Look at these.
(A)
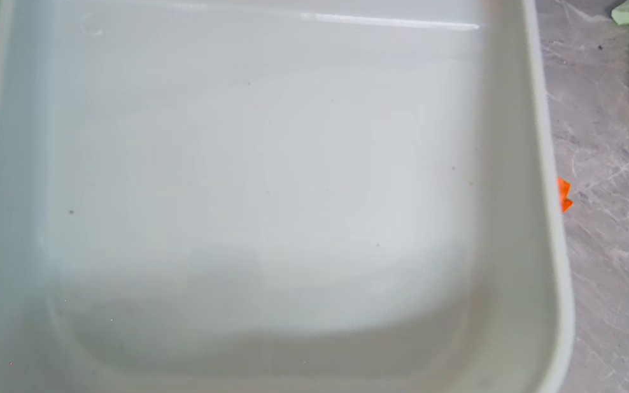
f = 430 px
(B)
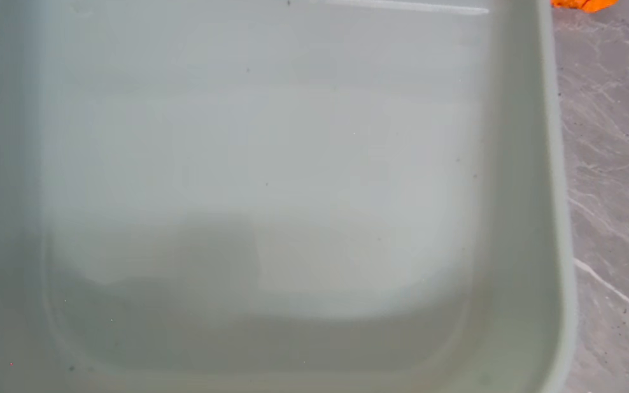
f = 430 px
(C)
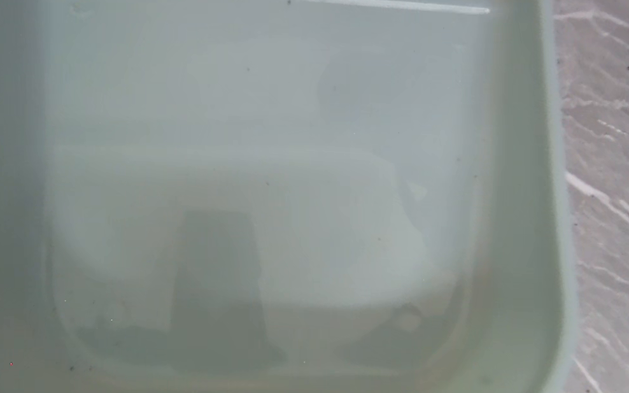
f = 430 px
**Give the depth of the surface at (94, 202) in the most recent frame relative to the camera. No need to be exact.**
10 centimetres

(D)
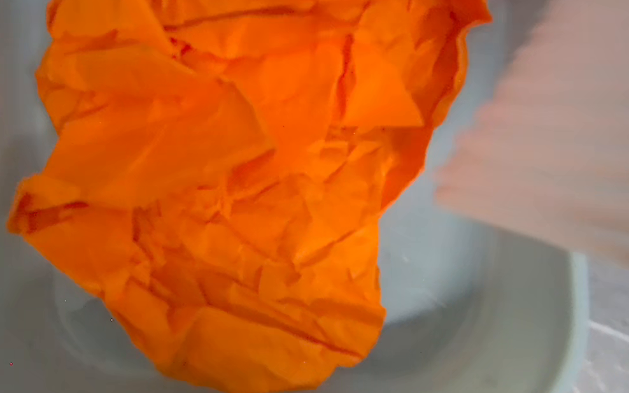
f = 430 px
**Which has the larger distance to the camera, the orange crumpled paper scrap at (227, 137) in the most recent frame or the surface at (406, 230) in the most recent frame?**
The surface at (406, 230) in the most recent frame

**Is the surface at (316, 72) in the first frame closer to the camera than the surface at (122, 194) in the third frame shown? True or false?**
False

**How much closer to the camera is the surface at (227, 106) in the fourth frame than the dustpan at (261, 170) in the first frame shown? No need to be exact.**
4 centimetres

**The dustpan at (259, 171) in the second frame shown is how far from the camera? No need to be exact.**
11 centimetres

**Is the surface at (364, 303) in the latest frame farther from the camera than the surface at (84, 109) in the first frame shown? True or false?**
False

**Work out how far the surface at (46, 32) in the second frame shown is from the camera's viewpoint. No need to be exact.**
10 centimetres

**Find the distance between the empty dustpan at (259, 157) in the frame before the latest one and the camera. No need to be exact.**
11 centimetres

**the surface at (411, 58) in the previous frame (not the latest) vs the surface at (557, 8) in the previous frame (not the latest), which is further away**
The surface at (557, 8) in the previous frame (not the latest)

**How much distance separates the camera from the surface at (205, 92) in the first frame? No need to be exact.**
12 centimetres

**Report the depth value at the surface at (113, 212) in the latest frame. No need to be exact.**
8 centimetres

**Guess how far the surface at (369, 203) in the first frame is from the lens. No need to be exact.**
12 centimetres

